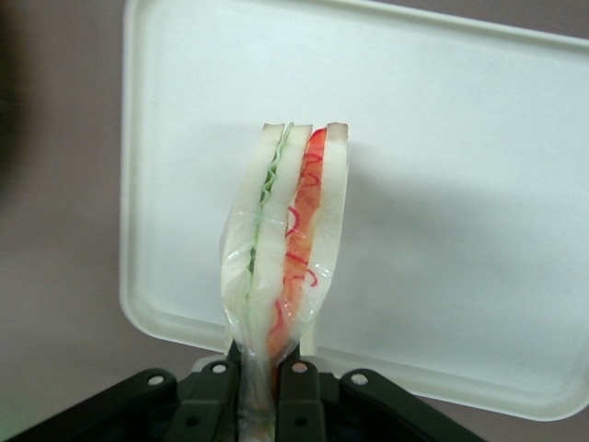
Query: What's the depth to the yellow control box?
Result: No yellow control box visible.
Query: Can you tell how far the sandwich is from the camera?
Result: Approx. 0.138 meters.
